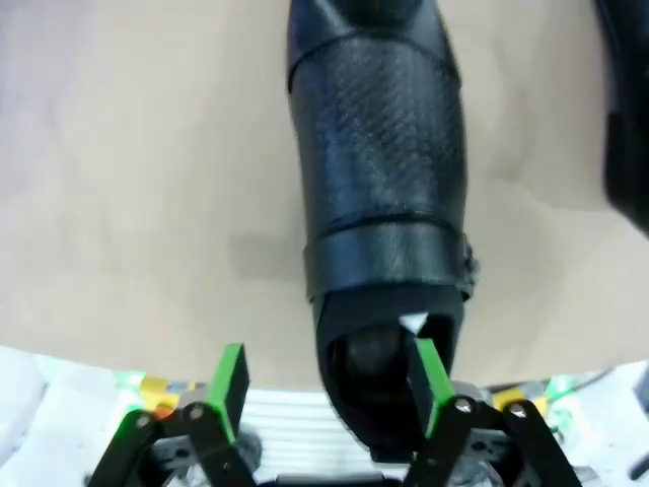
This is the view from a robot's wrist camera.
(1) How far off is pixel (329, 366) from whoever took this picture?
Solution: 6.3 in or so.
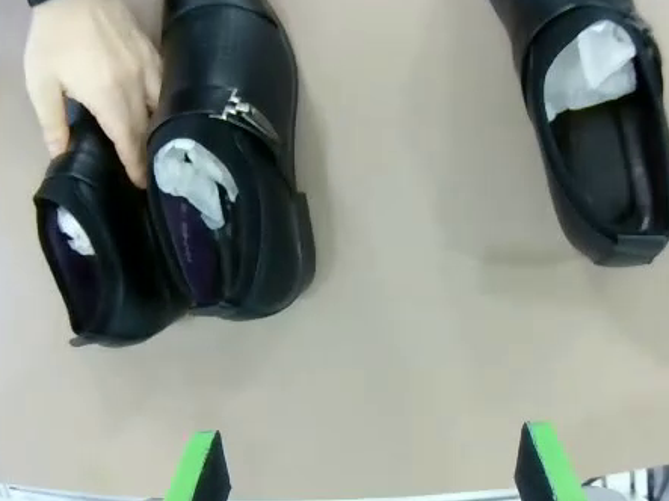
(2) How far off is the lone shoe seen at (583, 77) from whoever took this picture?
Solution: 9.7 in or so.
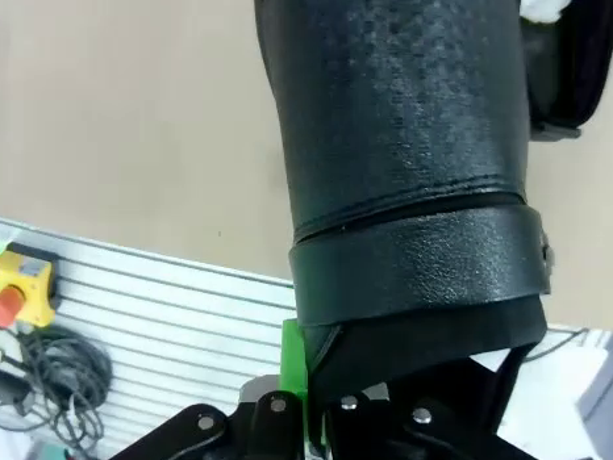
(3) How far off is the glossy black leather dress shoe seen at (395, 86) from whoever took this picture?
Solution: 3.6 in or so.
